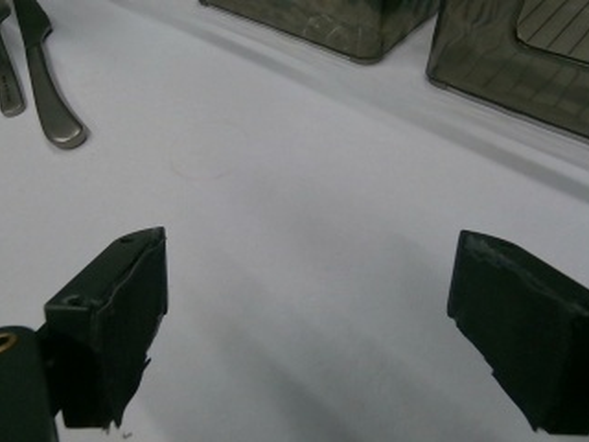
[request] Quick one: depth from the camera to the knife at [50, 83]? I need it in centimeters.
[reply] approximately 23 cm
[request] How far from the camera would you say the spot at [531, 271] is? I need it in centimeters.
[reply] approximately 8 cm
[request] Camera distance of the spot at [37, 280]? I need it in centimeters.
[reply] approximately 15 cm
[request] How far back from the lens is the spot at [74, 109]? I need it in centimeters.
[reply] approximately 22 cm
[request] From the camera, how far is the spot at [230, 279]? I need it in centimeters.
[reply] approximately 15 cm
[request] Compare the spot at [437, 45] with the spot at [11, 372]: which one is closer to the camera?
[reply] the spot at [11, 372]
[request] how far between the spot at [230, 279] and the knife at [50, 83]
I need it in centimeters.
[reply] approximately 18 cm
